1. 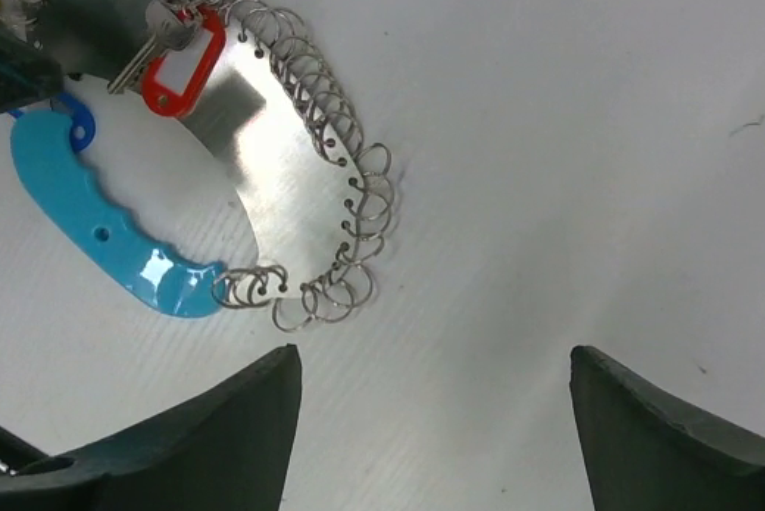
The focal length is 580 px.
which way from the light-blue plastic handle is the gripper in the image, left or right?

right

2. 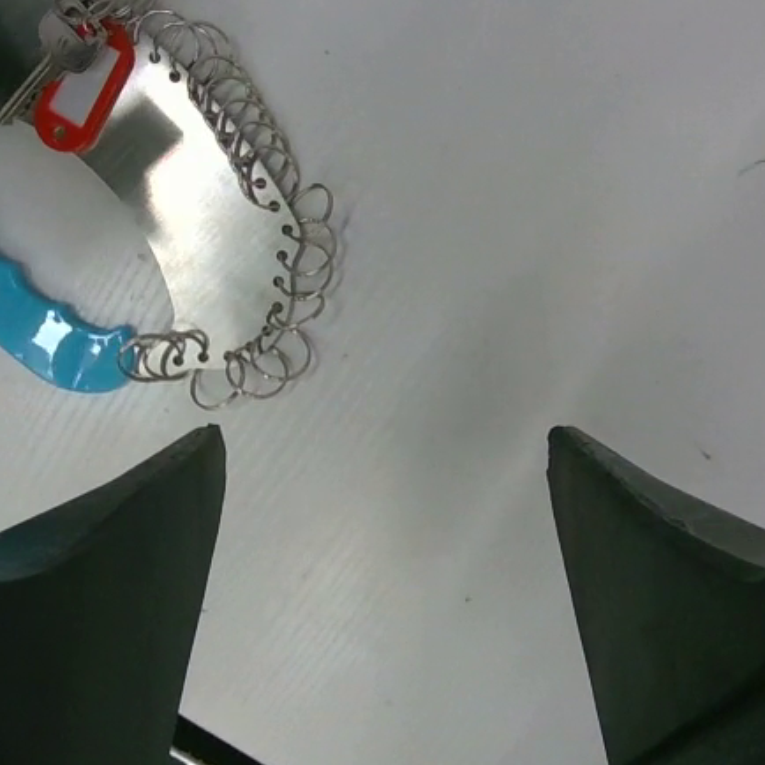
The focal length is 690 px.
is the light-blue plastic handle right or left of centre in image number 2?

left

